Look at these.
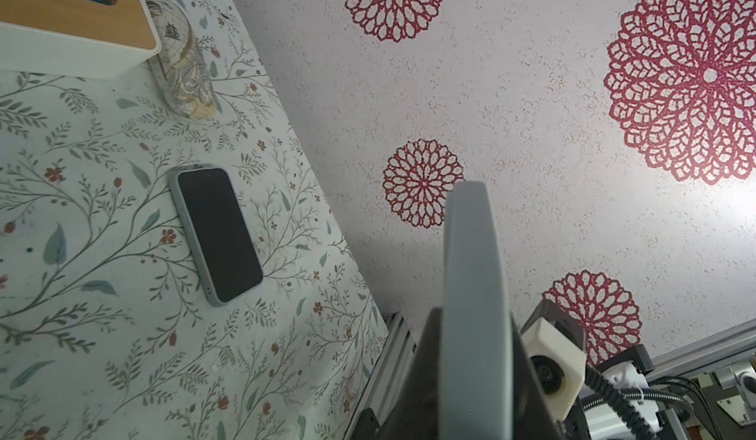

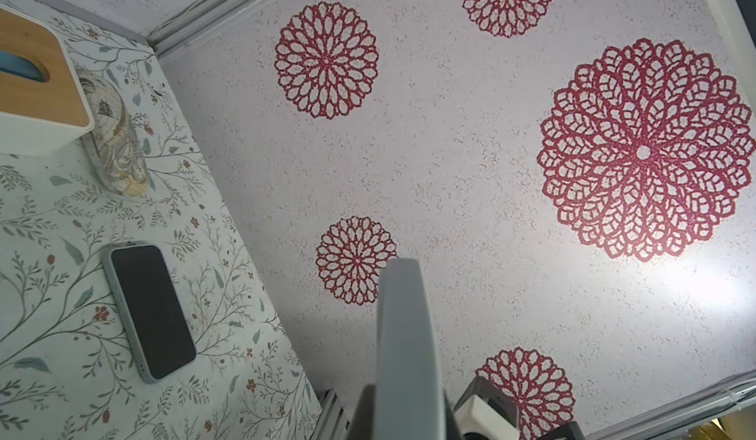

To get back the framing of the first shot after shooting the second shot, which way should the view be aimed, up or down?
down

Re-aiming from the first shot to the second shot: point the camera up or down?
up

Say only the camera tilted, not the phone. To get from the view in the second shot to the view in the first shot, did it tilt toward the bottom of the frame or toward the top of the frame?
toward the bottom of the frame

